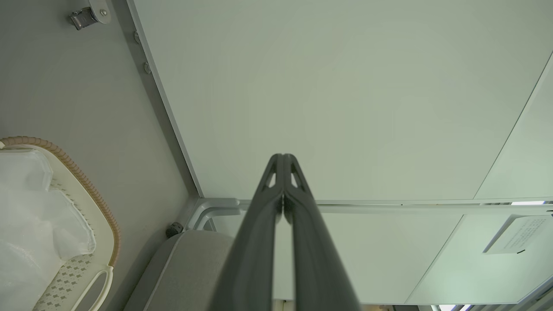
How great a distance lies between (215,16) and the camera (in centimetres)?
53.6

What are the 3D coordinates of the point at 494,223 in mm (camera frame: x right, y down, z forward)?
(937, 327, 871)

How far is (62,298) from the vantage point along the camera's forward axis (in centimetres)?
33.5

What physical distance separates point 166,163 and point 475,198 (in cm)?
121.2

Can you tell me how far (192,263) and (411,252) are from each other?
1038mm

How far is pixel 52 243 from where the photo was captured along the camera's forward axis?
0.366 m

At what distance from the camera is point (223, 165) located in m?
0.821

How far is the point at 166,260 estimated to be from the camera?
0.622 meters

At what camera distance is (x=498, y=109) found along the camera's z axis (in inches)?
23.27

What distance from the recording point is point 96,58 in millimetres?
512

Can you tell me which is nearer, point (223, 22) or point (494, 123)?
point (223, 22)

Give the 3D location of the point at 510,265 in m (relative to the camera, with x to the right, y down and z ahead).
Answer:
(1.254, 0.636, 1.055)

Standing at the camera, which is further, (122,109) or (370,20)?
(122,109)

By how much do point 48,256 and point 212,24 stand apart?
0.611 meters

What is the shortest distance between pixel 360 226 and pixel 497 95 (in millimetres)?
687

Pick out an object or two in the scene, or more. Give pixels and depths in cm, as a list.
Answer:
- basket [101, 215]: 38.3 cm

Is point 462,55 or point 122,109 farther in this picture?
point 122,109

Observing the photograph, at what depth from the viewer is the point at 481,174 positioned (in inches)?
29.08
